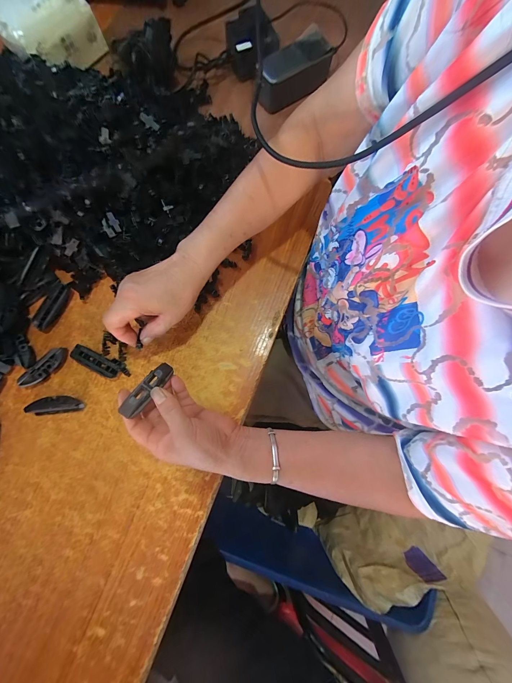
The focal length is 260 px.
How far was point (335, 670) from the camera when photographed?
0.470 m

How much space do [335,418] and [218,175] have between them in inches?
17.03

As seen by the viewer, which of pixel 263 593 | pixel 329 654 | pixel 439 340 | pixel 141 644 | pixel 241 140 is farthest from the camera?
pixel 263 593

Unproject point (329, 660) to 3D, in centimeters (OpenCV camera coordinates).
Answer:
(13.8, 59.4, 48.5)

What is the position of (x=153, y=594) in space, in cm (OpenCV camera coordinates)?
(-12.8, 31.6, 32.6)

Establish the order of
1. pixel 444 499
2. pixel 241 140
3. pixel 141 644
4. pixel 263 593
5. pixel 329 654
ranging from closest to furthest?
pixel 444 499
pixel 141 644
pixel 241 140
pixel 329 654
pixel 263 593

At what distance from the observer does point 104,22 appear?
521 mm

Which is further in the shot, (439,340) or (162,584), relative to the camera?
(162,584)

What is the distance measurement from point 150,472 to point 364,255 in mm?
378

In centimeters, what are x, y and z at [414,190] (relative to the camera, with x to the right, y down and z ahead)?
(12.7, -12.2, 20.9)

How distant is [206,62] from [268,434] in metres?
0.650

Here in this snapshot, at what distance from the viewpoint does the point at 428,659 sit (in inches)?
20.80

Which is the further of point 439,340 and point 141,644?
point 141,644

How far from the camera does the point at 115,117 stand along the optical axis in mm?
323

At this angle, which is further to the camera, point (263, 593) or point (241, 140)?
point (263, 593)

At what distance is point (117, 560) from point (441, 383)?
0.428 m

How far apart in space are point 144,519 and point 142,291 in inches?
11.60

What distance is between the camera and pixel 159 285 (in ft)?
0.960

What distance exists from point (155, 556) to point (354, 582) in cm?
50.6

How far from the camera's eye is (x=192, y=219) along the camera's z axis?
1.285ft

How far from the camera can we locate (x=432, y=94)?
18.1cm

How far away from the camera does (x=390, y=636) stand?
61.9cm

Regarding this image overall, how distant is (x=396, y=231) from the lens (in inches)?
9.22
